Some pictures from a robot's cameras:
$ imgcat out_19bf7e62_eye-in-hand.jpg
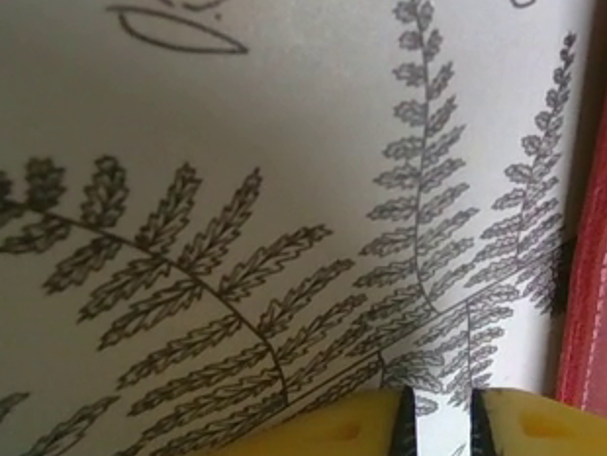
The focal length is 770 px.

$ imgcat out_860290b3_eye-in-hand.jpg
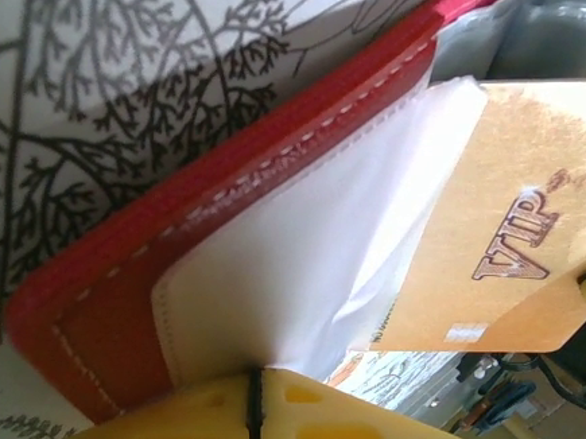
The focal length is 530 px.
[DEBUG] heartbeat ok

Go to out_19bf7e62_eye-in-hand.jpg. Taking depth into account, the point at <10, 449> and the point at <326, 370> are 32 mm apart.
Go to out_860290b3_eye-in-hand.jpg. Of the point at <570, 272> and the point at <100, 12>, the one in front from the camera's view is the point at <100, 12>.
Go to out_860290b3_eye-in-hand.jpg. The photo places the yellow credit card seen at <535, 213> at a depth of 96 mm.
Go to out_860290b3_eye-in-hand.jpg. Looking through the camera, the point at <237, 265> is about 62 mm away.
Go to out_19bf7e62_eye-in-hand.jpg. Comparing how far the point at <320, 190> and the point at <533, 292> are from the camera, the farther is the point at <533, 292>.
